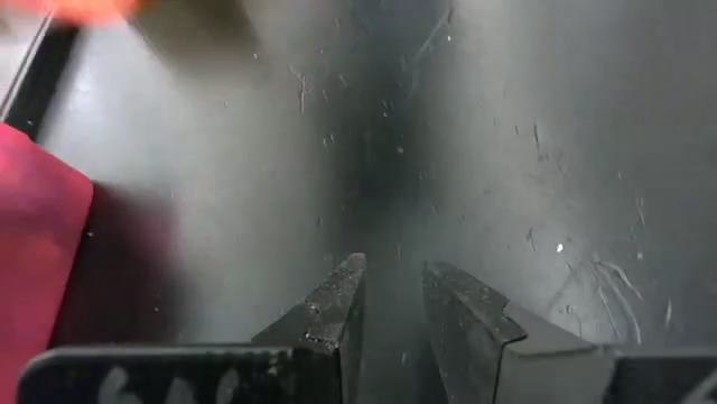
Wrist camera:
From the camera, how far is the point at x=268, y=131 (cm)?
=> 21.7
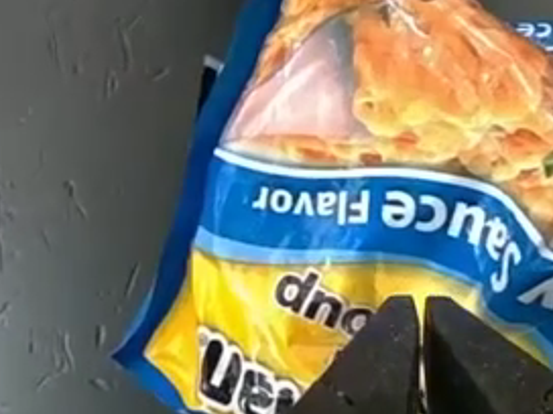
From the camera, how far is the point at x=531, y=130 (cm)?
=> 10.3
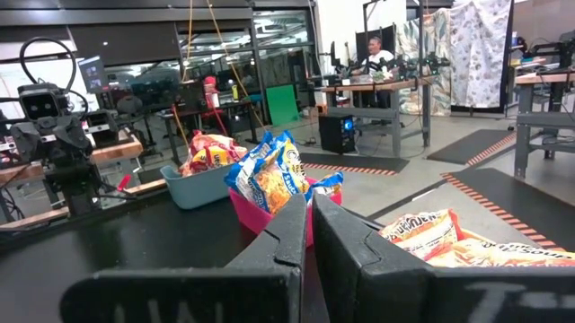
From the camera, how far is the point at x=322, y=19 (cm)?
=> 536.8
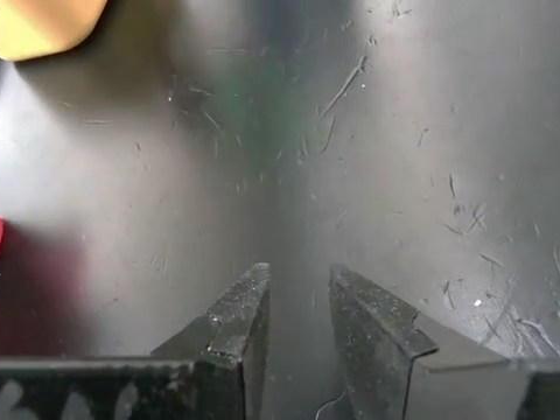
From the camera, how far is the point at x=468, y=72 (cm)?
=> 19.2
